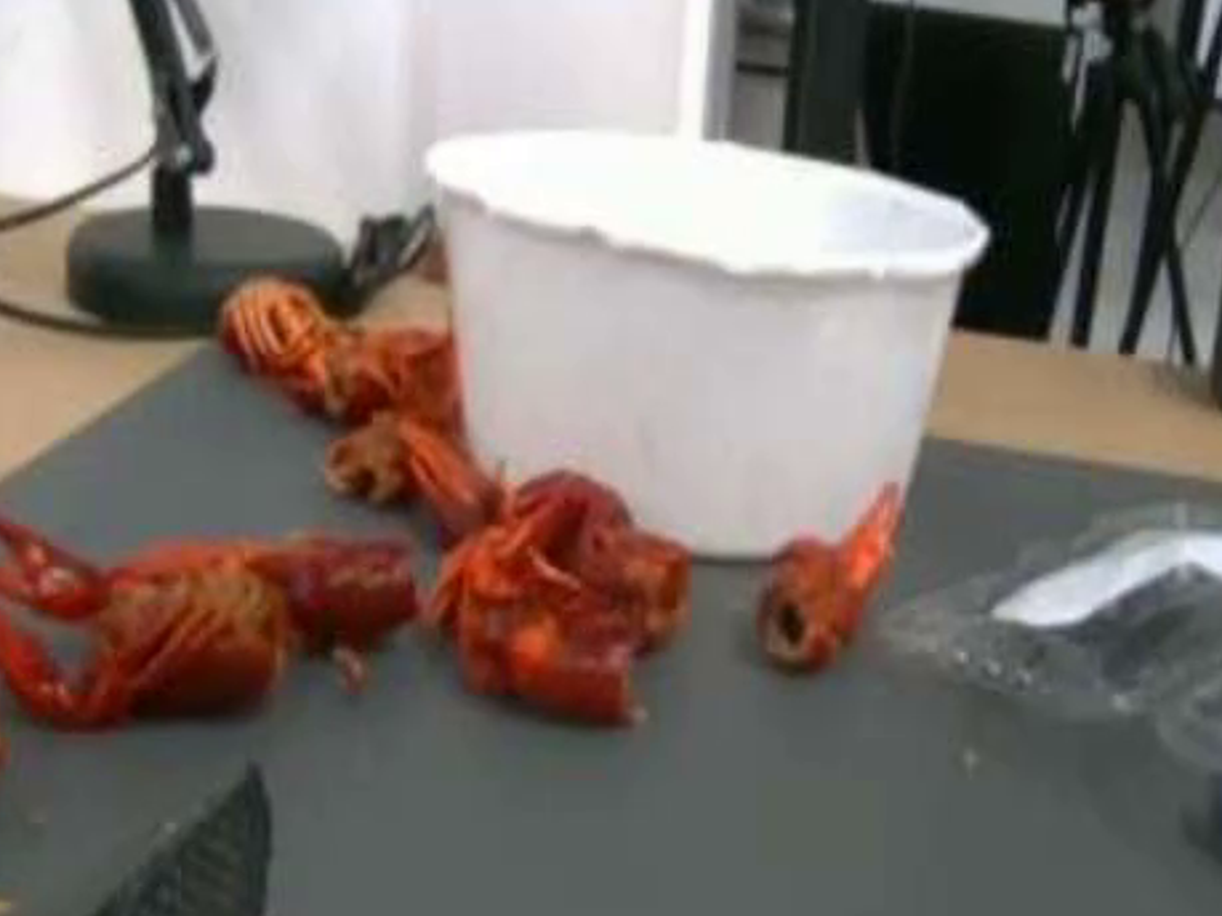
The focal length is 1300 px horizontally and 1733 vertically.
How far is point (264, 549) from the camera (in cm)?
38.6
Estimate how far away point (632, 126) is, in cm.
79.5
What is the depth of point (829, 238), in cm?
60.1
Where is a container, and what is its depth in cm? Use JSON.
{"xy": [696, 320], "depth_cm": 43.8}
